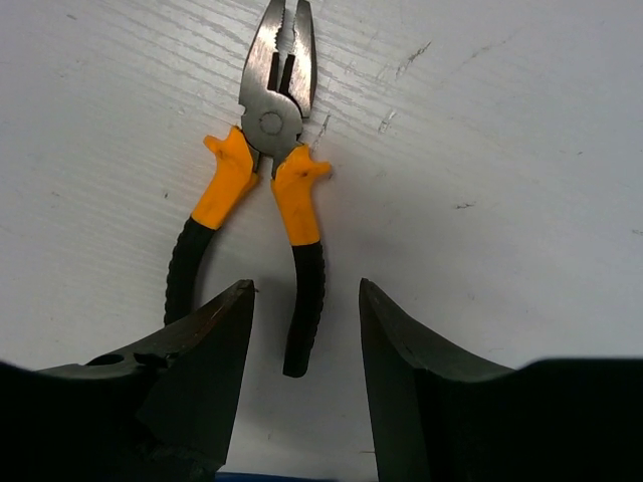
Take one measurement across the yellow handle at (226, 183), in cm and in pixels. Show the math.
Physical size ≈ 3.6 cm
Opposite edges: (220, 226), (236, 127)
Apparent size = √((236 - 220)² + (226 - 127)²) = 100 px
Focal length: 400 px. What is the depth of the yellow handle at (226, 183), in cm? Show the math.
Depth = focal length · physical size / apparent size = 400 · 3.6 / 100 = 14.4 cm
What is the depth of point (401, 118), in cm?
15.0
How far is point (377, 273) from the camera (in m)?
0.165
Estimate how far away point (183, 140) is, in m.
0.149
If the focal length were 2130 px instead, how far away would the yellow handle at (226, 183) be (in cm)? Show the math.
Depth = focal length · physical size / apparent size = 2130 · 3.6 / 100 = 76.7 cm
